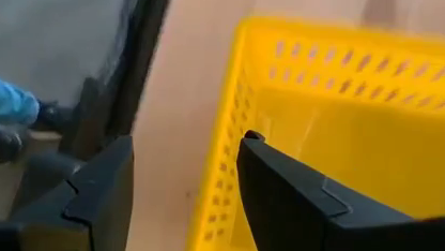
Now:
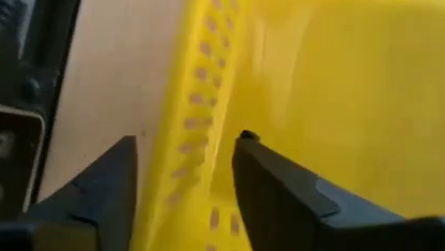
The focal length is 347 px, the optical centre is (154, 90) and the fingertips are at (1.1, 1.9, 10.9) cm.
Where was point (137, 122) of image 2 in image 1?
[182, 187]
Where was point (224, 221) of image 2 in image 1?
out of view
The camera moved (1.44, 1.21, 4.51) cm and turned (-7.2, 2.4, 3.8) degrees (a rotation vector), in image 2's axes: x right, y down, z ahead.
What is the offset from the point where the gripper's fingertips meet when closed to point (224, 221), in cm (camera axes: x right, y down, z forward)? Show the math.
Match in image 1: out of view, so can't triangulate
Estimated depth: about 12.8 cm
Right of the camera = (x - centre x) * depth / focal length = (224 - 154) * 12.8 / 347 = 2.6 cm
Down from the camera = (y - centre y) * depth / focal length = (221 - 90) * 12.8 / 347 = 4.8 cm
From the fingertips = (right, down, depth) - fingertips = (2.6, 4.8, 12.8) - (1.1, 1.9, 10.9) = (1.5, 2.9, 1.9) cm
Between the fingers? no
